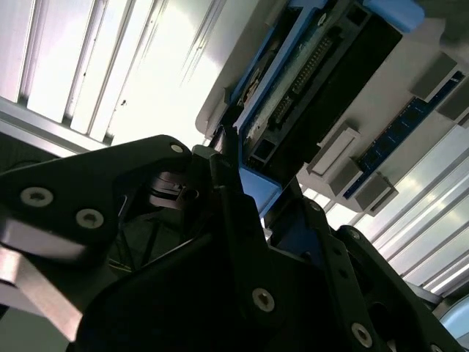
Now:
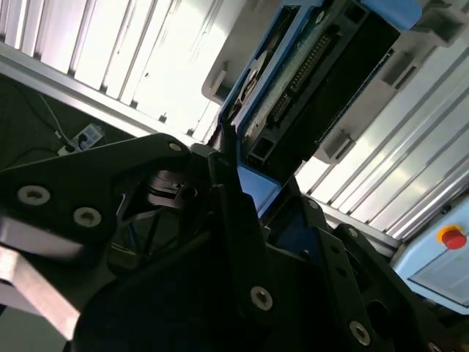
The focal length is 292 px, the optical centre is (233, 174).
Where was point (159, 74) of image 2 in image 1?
[140, 102]
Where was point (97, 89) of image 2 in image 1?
[59, 122]
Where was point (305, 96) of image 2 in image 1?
moved
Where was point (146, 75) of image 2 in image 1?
[123, 102]
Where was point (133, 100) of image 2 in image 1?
[106, 134]
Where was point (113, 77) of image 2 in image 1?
[80, 106]
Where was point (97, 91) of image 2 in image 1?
[59, 124]
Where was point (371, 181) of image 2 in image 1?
[410, 230]
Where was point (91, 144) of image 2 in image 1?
hidden
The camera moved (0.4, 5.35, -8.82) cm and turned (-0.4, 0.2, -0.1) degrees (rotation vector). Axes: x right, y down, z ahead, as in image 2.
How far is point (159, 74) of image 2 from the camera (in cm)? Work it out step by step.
Match in image 1: (140, 102)
Lens distortion: small
Without the rotation = (140, 102) rotated by (0.4, -0.2, 0.1) degrees = (139, 100)
Shift in y = 100 - 74 = 26 px
Pixels from centre = 100 - 174 = -74 px
Depth = (focal length * move down - pixels from centre * move ahead) / shift = (292 * 5.35 - (-74) * (-8.82)) / 26 = (1562.2 - 652.68) / 26 = 909.52 / 26 = 35.0 cm
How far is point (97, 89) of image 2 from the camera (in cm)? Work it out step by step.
Match in image 1: (59, 122)
Lens distortion: small
Without the rotation = (59, 122) rotated by (0.4, -0.2, 0.1) degrees = (57, 119)
Shift in x = 57 - 97 = -40 px
Pixels from centre = 57 - 233 = -176 px
Depth = (focal length * move right - pixels from centre * move ahead) / shift = (292 * 0.4 - (-176) * (-8.82)) / (-40) = (116.8 - 1552.32) / (-40) = -1435.52 / (-40) = 35.9 cm
